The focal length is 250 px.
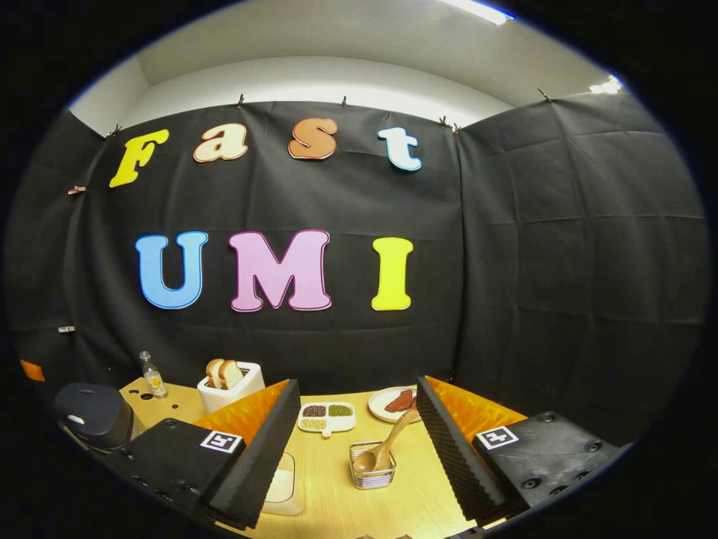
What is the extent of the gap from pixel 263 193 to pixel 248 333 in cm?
59.5

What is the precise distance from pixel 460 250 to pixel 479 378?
68.2cm

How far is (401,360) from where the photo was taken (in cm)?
93.4

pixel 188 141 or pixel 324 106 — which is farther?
pixel 324 106

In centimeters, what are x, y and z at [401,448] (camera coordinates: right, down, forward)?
(10.2, 47.2, 40.3)

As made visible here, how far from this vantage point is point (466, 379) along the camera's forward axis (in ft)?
3.038

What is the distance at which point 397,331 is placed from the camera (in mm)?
937

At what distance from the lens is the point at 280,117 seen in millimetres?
842

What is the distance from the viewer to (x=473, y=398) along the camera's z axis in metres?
0.095

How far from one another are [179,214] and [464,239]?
49.52 inches

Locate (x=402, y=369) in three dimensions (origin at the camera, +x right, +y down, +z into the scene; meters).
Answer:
(0.190, 0.485, 0.935)

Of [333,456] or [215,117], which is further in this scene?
[215,117]

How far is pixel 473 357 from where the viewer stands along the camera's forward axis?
0.927 m

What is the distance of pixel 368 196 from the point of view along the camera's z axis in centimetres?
94.0

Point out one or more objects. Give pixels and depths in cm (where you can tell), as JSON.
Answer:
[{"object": "chopstick holder", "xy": [371, 466]}, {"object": "divided dish", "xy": [327, 418], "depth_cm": 54.2}, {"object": "rice container", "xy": [283, 486]}, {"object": "plate", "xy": [378, 406], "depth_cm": 60.7}]

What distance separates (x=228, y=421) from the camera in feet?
0.244

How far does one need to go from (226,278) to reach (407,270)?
2.317 ft

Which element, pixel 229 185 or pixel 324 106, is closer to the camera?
pixel 229 185
